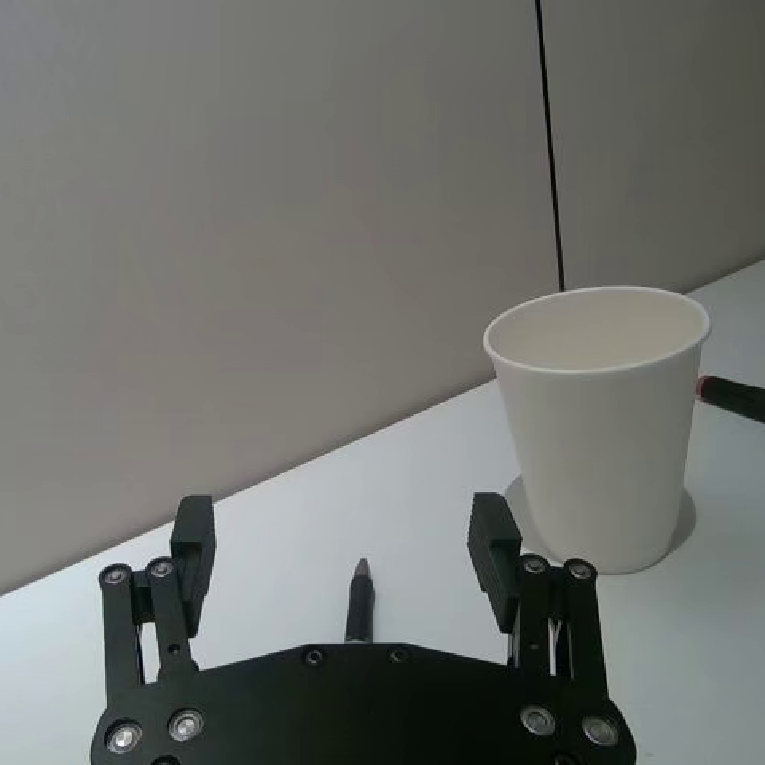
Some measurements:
The cup at x=582, y=469 is roughly 3.0 inches across.
Judging from the image, the cup at x=582, y=469 is about 5.1 inches long.
Judging by eye, the cup at x=582, y=469 is 10.4 inches from the camera.
Relative to the camera, the black pen at x=362, y=590 sits at a depth of 12.0 inches.
